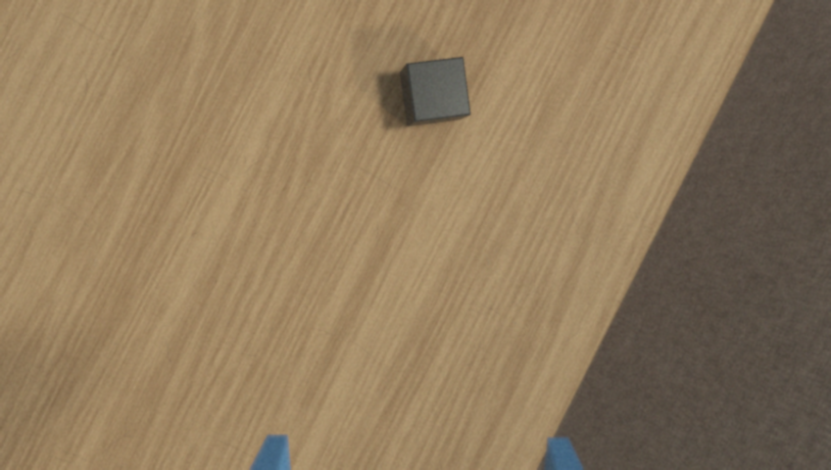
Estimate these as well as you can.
How far forward until the jaws are level with the cube @ (435, 91) (cm)? Leave out the unit.
24.0
How far is the cube @ (435, 91) displaced sideways from the gripper fingers (cm)? Leave out the unit. Use signs: + is right.
+0.7
Operator question: how far should I jog the arm left/right and up/down to center on point (116, 23) (cm)? Leave out the unit. Count right and down as positive.
[-14.1, -3.1]
Depth to point (682, 121), please. Give it in cm. Leave out the unit.
36.2
How should I move, left or right, to get my gripper in line with point (361, 127)?
left
gripper to point (682, 121): go left or go right?
right
